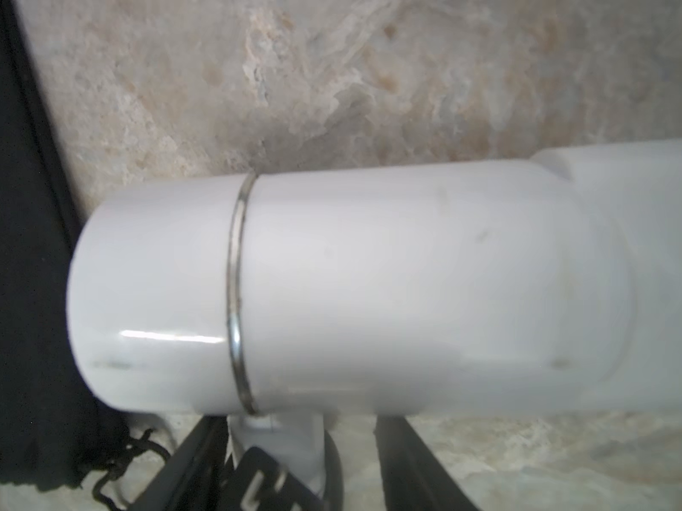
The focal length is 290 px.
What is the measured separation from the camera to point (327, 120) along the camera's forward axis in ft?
0.36

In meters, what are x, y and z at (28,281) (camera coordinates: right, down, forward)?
(-0.136, 0.011, 0.108)

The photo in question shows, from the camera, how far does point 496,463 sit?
0.13 metres

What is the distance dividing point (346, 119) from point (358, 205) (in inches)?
2.19

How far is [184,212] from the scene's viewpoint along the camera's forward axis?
67mm

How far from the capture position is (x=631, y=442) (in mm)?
130

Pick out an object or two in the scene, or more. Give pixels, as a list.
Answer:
- white hair dryer (357,287)

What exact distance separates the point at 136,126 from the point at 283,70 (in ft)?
0.21

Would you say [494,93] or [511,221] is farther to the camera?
[494,93]

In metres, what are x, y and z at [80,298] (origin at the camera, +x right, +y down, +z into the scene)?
(-0.060, 0.009, 0.059)

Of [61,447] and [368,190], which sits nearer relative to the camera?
[368,190]

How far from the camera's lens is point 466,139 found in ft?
0.37

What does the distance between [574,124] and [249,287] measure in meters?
0.13

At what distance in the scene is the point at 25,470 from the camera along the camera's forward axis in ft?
0.39

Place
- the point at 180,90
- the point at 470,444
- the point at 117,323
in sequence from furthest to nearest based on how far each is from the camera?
the point at 470,444, the point at 180,90, the point at 117,323

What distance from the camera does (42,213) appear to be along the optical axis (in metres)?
0.11

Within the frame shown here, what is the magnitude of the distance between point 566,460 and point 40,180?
243 mm

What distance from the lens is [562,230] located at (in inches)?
2.70
